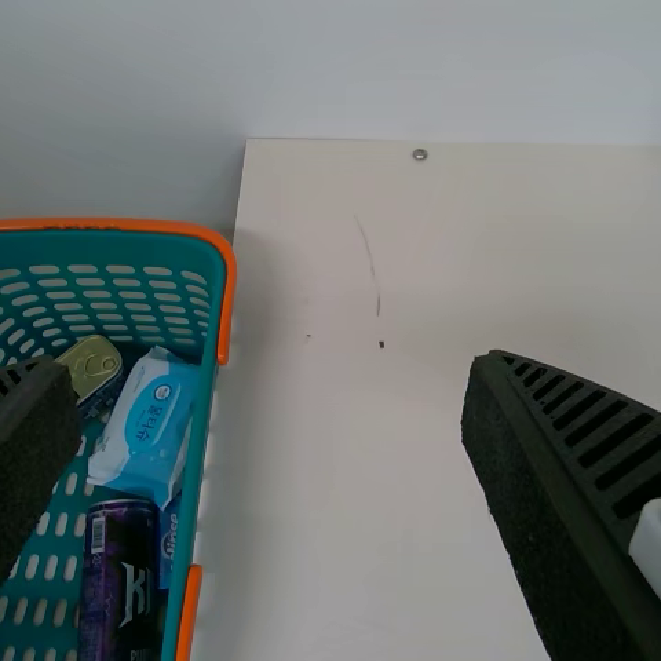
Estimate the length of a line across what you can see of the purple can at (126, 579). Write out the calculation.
Physical size: about 5.9 cm
Endpoints: (81, 579), (157, 579)
Size in pixels = 157 - 81 = 76 px
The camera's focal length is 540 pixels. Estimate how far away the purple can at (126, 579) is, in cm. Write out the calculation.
Distance = focal length * physical size / size in pixels = 540 * 5.9 / 76 = 41.9 cm
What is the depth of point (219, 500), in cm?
37.1
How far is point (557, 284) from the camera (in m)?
0.45
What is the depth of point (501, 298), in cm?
44.4
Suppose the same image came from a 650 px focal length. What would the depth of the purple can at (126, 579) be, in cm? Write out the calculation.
Distance = focal length * physical size / size in pixels = 650 * 5.9 / 76 = 50.5 cm
